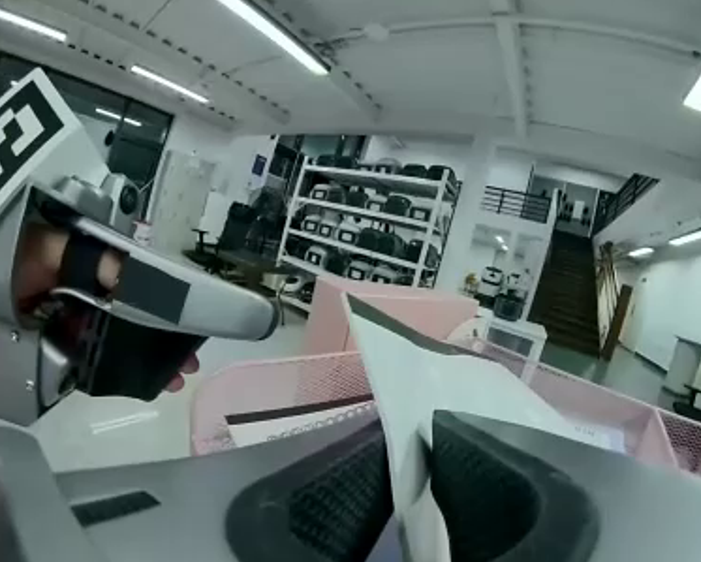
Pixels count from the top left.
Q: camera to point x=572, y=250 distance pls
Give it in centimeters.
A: 380.3 cm
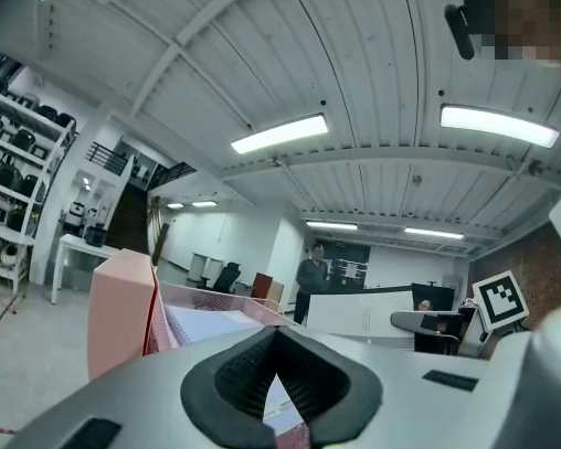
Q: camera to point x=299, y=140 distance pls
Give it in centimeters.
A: 221.0 cm
